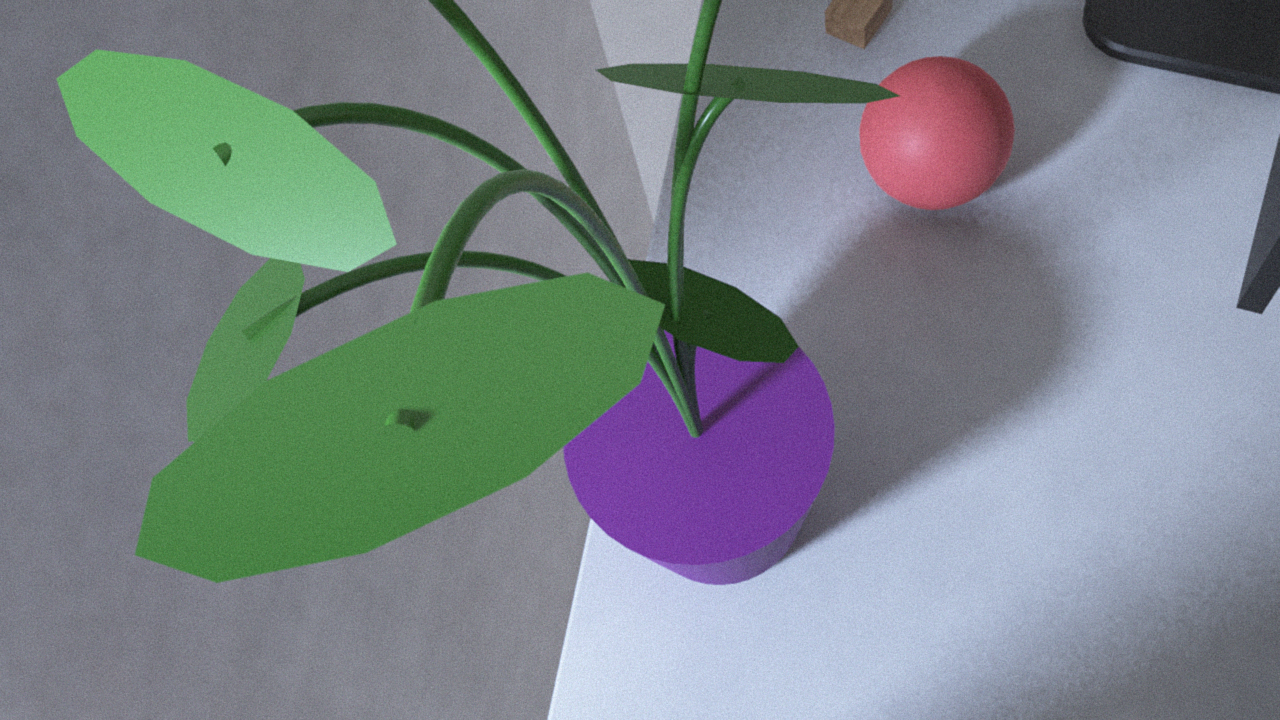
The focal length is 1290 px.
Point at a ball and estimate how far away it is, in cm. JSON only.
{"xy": [937, 133], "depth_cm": 54.0}
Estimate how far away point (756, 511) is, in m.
0.457
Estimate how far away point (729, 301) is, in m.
0.409
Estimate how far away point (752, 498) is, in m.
0.459
